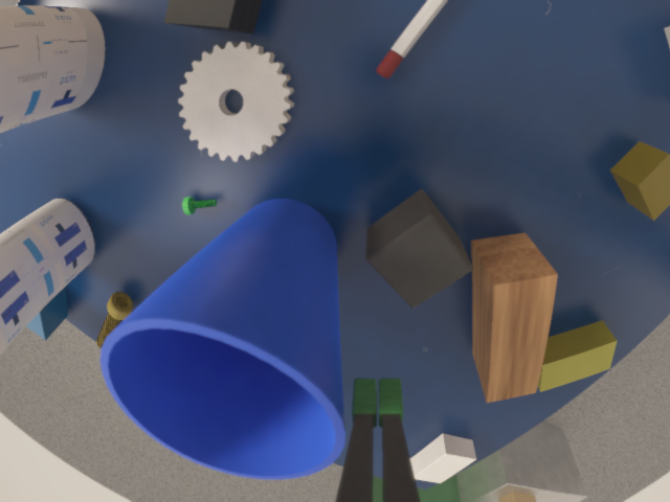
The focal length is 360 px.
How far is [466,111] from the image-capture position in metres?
0.151

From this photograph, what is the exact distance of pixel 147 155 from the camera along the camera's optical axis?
17.8 cm

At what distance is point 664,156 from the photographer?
0.391ft

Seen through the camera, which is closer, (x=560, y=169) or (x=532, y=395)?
(x=560, y=169)

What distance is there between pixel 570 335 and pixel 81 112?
0.349 metres

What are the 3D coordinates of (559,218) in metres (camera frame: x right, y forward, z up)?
(0.124, 0.170, 0.019)

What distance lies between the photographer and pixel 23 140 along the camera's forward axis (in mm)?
178

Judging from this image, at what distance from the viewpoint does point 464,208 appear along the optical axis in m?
0.174

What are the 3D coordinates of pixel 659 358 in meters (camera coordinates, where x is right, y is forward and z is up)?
(1.621, 1.204, -0.559)

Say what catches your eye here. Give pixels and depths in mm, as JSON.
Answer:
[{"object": "cube", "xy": [416, 250], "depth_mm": 150}, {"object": "block", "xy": [510, 314], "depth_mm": 151}, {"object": "cup", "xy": [224, 386], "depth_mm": 146}, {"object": "gear", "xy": [255, 93], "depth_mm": 150}, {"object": "can", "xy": [6, 288], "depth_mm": 130}, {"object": "bolt", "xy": [198, 204], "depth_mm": 182}]

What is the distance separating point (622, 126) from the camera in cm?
13.9

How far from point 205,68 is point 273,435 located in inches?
6.46

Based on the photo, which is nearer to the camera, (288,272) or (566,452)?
(288,272)

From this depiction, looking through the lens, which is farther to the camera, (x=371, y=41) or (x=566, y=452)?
(x=566, y=452)

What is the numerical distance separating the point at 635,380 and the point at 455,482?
1.117m

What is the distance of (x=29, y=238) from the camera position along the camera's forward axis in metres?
0.154

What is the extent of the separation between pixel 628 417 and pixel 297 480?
2094 mm

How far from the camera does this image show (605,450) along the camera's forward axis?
5.363 feet
